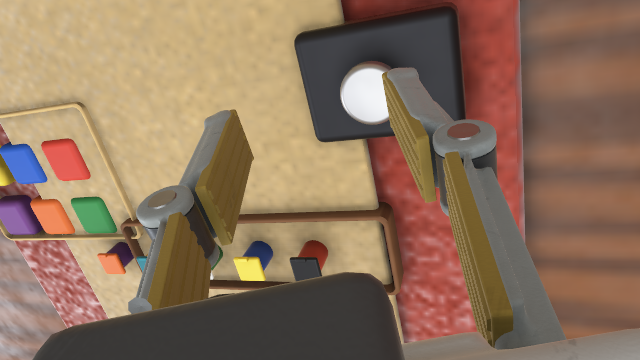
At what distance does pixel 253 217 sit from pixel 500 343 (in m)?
0.369

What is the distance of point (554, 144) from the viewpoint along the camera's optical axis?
364 millimetres

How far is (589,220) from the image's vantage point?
385mm

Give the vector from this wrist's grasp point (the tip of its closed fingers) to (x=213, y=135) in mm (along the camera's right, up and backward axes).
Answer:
(-37, 0, 8)

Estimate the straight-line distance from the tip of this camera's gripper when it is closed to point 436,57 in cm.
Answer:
17.4

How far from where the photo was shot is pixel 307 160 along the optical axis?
393 mm

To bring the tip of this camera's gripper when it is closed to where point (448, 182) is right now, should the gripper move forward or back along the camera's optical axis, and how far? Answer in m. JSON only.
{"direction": "back", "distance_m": 0.060}

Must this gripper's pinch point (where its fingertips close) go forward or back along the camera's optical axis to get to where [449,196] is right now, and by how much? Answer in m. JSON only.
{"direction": "back", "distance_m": 0.056}

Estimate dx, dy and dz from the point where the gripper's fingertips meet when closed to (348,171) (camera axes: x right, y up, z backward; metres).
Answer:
(0.026, -0.009, -0.214)

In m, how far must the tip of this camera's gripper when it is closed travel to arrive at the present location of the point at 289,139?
0.218

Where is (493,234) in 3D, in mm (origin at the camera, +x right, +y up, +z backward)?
(35, -11, -90)

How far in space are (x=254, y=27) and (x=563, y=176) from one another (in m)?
0.281

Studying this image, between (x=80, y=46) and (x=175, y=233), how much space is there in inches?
14.32

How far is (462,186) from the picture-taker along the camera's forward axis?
10.6 centimetres

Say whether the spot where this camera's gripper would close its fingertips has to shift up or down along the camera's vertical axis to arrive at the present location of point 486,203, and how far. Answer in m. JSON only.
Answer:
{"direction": "down", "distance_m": 0.022}

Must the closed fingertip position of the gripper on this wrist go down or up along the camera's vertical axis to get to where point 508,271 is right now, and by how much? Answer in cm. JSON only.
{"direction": "down", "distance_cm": 3.3}

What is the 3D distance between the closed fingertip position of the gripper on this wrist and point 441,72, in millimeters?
176

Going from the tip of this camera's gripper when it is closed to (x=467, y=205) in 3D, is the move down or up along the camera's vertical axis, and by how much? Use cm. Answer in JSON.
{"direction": "down", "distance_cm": 2.2}

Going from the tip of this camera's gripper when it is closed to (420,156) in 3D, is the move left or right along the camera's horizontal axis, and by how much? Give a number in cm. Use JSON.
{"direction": "right", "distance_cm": 3.1}

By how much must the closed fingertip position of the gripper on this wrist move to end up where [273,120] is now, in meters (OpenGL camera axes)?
(-0.038, 0.034, -0.212)
